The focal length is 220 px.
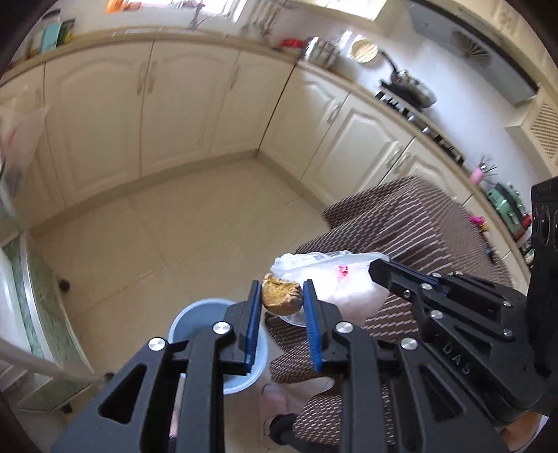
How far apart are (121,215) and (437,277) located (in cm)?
110.8

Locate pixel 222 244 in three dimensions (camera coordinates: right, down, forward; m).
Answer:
(-0.267, 0.051, 0.950)

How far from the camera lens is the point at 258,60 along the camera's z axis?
832 mm

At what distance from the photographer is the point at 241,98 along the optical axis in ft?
3.228

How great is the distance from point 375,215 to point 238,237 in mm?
753

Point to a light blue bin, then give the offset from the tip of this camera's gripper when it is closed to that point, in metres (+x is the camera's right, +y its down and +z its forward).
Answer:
[195,322], offset (-0.239, 0.212, 0.398)

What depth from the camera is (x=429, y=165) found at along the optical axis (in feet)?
2.697

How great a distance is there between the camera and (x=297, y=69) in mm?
1016

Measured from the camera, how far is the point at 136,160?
0.791 m

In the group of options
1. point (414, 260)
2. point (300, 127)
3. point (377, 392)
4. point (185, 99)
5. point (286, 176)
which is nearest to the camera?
point (377, 392)

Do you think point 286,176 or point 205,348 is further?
point 286,176

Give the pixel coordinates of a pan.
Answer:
[408,87]

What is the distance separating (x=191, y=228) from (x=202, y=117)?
0.557 metres

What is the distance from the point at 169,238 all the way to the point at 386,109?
1.196 metres

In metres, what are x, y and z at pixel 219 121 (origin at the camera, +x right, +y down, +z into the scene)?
(-0.335, -0.602, 1.011)

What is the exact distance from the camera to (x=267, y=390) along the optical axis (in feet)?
1.955

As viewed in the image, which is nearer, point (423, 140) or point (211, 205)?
point (423, 140)

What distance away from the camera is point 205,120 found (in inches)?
36.72

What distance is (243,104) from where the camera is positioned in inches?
40.59
